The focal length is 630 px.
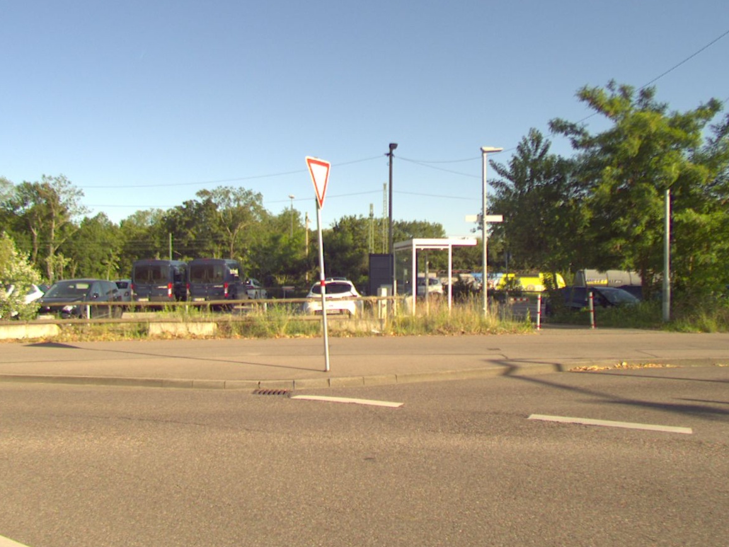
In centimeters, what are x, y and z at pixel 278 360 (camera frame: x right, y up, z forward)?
(-156, -153, 1126)

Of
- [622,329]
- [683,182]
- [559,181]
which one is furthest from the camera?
[559,181]

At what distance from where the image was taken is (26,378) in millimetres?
9741

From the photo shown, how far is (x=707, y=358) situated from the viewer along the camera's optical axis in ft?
36.0

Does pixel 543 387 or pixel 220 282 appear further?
pixel 220 282

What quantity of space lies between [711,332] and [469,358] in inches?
280

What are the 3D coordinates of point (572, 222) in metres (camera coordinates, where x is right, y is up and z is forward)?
(6.21, 1.49, 19.50)

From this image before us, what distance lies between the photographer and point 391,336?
48.2 feet

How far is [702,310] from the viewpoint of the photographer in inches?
669

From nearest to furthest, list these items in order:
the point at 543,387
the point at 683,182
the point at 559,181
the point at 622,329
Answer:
the point at 543,387 < the point at 622,329 < the point at 683,182 < the point at 559,181

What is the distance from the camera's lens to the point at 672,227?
20.0m

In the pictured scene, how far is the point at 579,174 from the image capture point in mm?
18917

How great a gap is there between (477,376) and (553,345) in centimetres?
385

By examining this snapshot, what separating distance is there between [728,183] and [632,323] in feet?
15.7

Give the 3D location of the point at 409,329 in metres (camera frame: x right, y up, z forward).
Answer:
(1.05, -1.30, 15.23)

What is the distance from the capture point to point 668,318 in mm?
16614

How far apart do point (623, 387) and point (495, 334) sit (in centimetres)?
599

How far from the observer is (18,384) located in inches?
382

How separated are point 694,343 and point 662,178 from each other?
5.27 meters

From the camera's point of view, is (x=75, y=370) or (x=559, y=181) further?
(x=559, y=181)

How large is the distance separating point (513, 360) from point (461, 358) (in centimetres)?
91

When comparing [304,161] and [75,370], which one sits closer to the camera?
[304,161]

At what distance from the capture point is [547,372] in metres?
10.2
